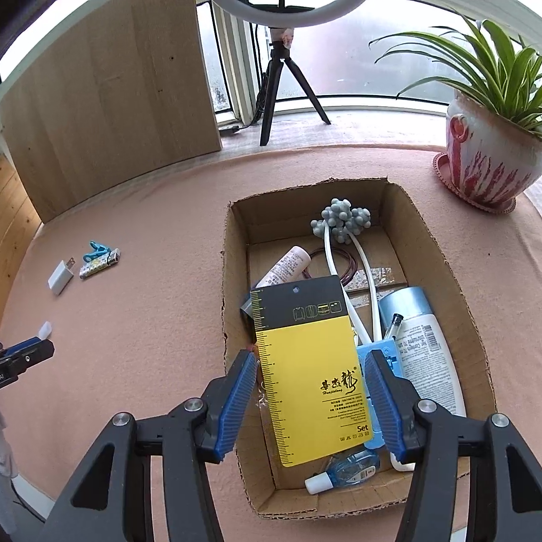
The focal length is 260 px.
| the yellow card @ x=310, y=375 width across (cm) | 4.7 |
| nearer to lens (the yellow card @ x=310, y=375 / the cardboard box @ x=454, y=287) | yellow card |
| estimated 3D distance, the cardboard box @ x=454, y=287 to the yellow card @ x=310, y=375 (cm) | 13.1 |
